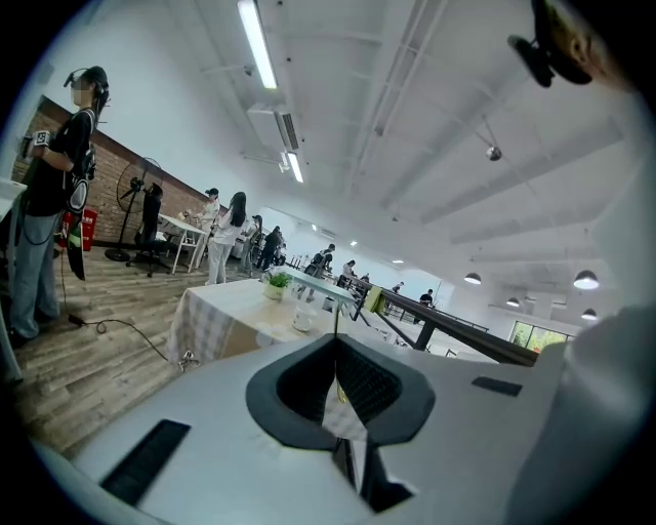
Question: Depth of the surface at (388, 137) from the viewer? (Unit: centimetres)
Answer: It's about 203 centimetres away.

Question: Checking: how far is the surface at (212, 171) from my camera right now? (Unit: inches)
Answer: The surface at (212, 171) sits about 89 inches away.

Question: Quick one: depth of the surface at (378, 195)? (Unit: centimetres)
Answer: The camera is 359 centimetres from the surface at (378, 195).

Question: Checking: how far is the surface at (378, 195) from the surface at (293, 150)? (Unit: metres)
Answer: Best guess: 2.25 metres.

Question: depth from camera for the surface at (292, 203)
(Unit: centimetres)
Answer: Its depth is about 408 centimetres.

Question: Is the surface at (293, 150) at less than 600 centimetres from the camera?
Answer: yep

